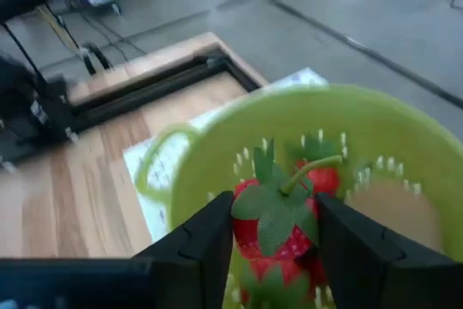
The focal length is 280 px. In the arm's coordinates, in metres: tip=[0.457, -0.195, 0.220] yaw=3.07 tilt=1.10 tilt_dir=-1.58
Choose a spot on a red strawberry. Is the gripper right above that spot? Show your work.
Red strawberry: at (273, 225)
Where the gripper would land: (276, 203)
Error right in the picture ≈ -0.002 m
Error up in the picture ≈ -0.013 m
Picture right, in the arm's axes = (cos(yaw), sin(yaw)) = (cos(3.07), sin(3.07)) = (-0.997, 0.072)
Picture up, in the arm's axes = (-sin(yaw), cos(yaw)) = (-0.072, -0.997)
Move = error right × picture right + error up × picture up = -0.002 × (-0.997, 0.072) + (-0.013) × (-0.072, -0.997) = (0.003, 0.013) m
Goal = tip + move = (0.457, -0.195) + (0.003, 0.013) = (0.460, -0.182) m
Length of the move = √(0.003² + 0.013²) = 0.013 m
Lined up (within 0.02 m)? 0.013 < 0.02, so yes
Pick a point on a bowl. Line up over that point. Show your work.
Bowl: at (402, 163)
Where the gripper would land: (276, 203)
Error right in the picture ≈ 0.077 m
Error up in the picture ≈ 0.050 m
Picture right, in the arm's axes = (cos(yaw), sin(yaw)) = (cos(3.07), sin(3.07)) = (-0.997, 0.072)
Picture up, in the arm's axes = (-sin(yaw), cos(yaw)) = (-0.072, -0.997)
Move = error right × picture right + error up × picture up = 0.077 × (-0.997, 0.072) + 0.050 × (-0.072, -0.997) = (-0.080, -0.044) m
Goal = tip + move = (0.457, -0.195) + (-0.080, -0.044) = (0.377, -0.239) m
Length of the move = √((-0.080)² + (-0.044)²) = 0.091 m
Lined up before moving (within 0.02 m)? 0.091 ≥ 0.02, so no
